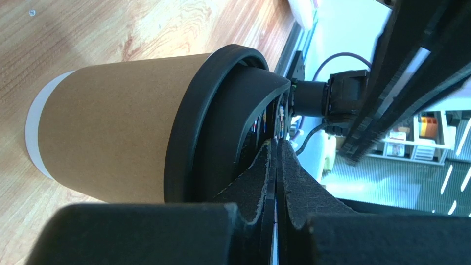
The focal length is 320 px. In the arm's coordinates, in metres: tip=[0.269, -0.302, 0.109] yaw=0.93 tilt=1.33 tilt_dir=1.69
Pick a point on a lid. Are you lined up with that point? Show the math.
Lid: pixel (209, 126)
Where the gripper would land if lowered vertically: (99, 129)
Offset right in the picture ≈ -0.040 m (as if seen from straight overhead; perspective puts the point's pixel right of the landing spot)
Offset up in the picture ≈ 0.017 m
Picture right, in the arm's axes = (cos(yaw), sin(yaw)) = (cos(0.93), sin(0.93)) = (0.598, 0.802)
Picture up, in the arm's axes = (-sin(yaw), cos(yaw)) = (-0.802, 0.598)
Move = offset right · picture right + offset up · picture up = -0.040 · (0.598, 0.802) + 0.017 · (-0.802, 0.598) = (-0.038, -0.022) m
Goal = tip + move = (0.269, -0.302) + (-0.038, -0.022) = (0.231, -0.324) m
Distance to move = √((-0.038)² + (-0.022)²) = 0.044 m
Lined up (within 0.02 m)? 0.044 ≥ 0.02, so no
